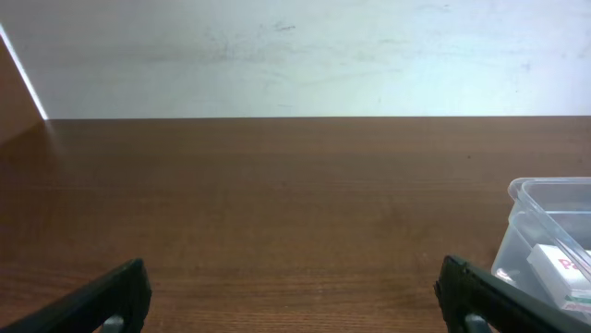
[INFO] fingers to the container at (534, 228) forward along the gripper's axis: 11.1cm.
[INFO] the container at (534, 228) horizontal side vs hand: Right.
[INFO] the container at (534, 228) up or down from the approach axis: Down.
